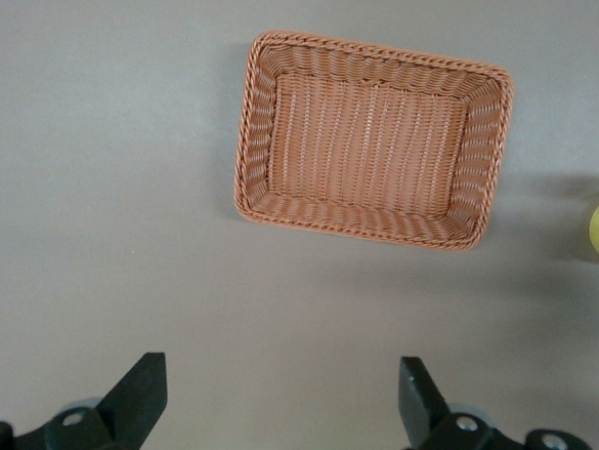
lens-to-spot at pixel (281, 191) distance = 23.2 inches
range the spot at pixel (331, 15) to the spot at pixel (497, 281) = 18.3 inches
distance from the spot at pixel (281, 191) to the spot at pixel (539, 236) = 15.8 inches
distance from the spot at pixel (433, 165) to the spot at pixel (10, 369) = 29.2 inches
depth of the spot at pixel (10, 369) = 25.5 inches
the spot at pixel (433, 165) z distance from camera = 22.7 inches
